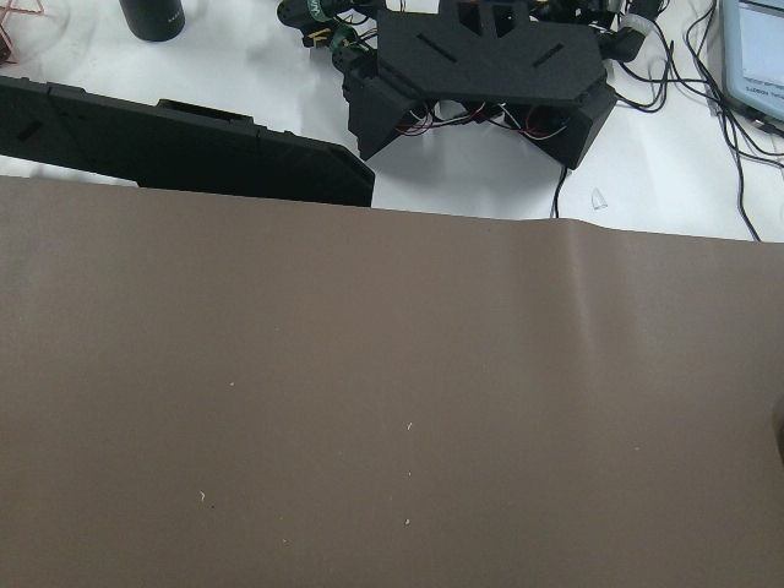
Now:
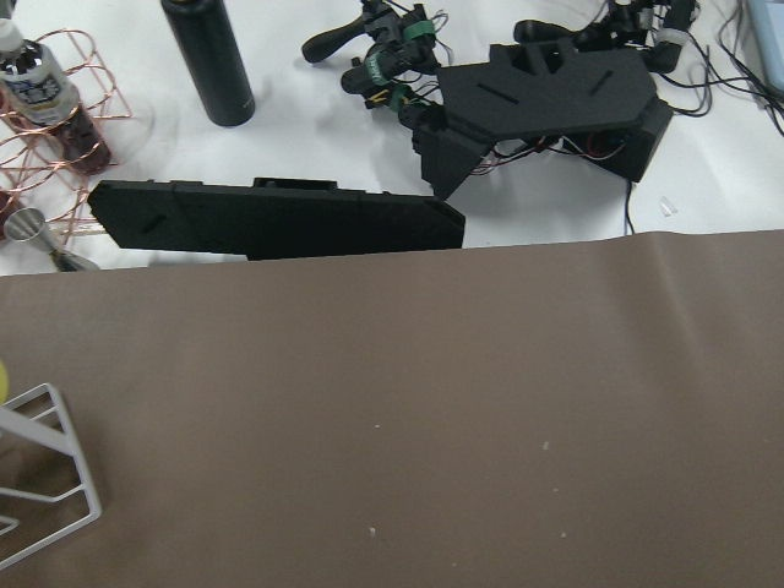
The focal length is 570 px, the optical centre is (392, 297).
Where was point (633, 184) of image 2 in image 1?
[569, 171]
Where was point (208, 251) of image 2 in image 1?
[95, 171]
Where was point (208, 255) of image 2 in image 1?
[96, 176]
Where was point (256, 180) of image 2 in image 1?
[160, 102]
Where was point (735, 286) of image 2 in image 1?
[642, 289]
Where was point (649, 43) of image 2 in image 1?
[614, 28]
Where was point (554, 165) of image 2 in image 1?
[492, 139]
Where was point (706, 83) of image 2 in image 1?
[663, 80]
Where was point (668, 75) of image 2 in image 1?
[627, 64]
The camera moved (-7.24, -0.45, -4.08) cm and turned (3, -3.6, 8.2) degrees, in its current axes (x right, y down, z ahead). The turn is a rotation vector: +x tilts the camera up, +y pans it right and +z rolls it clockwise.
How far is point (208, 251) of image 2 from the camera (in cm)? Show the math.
Same point in image 1: (95, 171)
Lens distortion: small
Without the rotation = (95, 171) rotated by (-3, 3.6, -8.2) degrees = (129, 245)
Disparity in x = 129 - 208 = -79 px
Pixels from centre = 129 - 392 = -263 px
Depth = (focal length × move right - pixels from centre × move ahead) / disparity = (570 × (-7.24) - (-263) × (-4.08)) / (-79) = (-4126.8 - 1073.04) / (-79) = -5199.84 / (-79) = 65.8 cm
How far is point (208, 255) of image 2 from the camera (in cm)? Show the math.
Same point in image 1: (96, 176)
Lens distortion: small
Without the rotation = (96, 176) rotated by (-3, 3.6, -8.2) degrees = (131, 249)
Disparity in x = 131 - 208 = -77 px
Pixels from centre = 131 - 392 = -261 px
Depth = (focal length × move right - pixels from centre × move ahead) / disparity = (570 × (-7.24) - (-261) × (-4.08)) / (-77) = (-4126.8 - 1064.88) / (-77) = -5191.68 / (-77) = 67.4 cm
